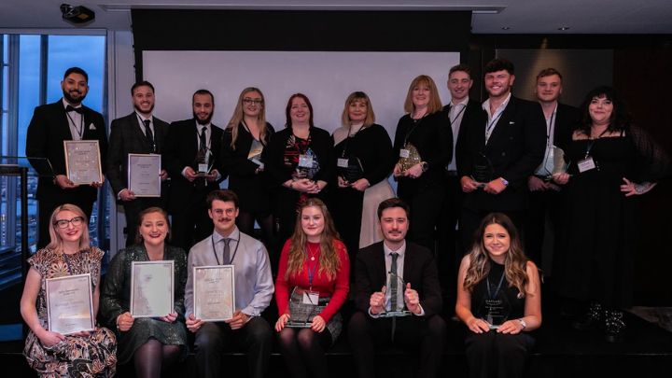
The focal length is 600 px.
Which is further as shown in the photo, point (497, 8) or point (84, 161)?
point (497, 8)

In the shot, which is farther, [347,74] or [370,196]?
[347,74]

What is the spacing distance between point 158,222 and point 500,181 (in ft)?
7.31

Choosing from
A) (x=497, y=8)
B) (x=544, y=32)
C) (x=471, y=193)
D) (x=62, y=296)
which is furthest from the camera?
(x=544, y=32)

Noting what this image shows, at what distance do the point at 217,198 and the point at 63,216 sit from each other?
2.93 feet

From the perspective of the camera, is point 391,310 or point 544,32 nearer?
point 391,310

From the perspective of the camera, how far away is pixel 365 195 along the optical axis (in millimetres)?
4734

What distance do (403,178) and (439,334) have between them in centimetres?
140

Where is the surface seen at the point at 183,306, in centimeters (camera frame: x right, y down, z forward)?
(-94, 72, 370)

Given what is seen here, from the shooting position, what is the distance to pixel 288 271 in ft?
12.2

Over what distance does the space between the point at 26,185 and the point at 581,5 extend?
4.66m

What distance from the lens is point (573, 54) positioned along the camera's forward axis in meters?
6.52

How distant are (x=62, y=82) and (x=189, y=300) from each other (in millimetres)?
2387

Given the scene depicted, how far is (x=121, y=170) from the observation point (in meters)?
4.93

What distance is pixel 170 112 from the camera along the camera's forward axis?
5871mm

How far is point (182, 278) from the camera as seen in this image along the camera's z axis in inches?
148

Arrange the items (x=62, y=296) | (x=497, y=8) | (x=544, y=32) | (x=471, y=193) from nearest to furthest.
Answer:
(x=62, y=296) → (x=471, y=193) → (x=497, y=8) → (x=544, y=32)

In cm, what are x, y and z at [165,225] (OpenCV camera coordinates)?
(-103, 22, 366)

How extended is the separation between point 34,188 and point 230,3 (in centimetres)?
228

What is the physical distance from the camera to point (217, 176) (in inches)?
191

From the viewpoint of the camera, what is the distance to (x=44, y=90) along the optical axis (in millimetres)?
6820

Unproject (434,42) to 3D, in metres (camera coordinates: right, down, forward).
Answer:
(0.95, -1.41, 5.80)

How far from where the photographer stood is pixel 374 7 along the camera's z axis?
559cm
